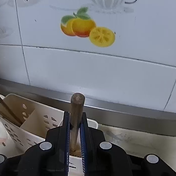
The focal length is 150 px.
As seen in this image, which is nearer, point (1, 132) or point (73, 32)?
point (73, 32)

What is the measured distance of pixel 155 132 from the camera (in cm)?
32.1

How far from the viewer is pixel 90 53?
0.280m

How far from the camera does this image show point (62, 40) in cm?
27.7

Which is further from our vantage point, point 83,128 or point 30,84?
point 30,84

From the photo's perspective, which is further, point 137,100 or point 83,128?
point 137,100

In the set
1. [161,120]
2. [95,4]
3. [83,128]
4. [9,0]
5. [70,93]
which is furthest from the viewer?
[70,93]

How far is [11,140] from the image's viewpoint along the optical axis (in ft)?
1.166

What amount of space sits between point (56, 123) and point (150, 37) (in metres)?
0.235

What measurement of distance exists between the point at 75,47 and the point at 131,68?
4.36 inches

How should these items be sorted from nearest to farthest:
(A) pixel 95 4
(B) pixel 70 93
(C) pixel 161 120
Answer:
(A) pixel 95 4, (C) pixel 161 120, (B) pixel 70 93

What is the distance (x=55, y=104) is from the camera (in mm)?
346

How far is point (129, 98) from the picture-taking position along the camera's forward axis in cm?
31.8

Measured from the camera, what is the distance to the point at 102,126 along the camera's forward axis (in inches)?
13.45

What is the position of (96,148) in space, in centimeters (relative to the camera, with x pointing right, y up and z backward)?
(0.5, -3.4, -8.1)

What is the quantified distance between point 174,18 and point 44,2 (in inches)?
8.94

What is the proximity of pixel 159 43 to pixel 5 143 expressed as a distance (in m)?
0.422

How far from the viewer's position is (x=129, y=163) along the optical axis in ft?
0.219

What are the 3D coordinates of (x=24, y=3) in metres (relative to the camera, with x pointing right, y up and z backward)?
(-0.120, 0.164, -0.245)

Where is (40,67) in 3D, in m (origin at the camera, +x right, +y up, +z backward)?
(-0.108, 0.045, -0.332)

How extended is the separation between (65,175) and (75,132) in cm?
5.3

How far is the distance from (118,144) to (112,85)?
147mm

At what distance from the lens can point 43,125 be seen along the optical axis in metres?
0.315
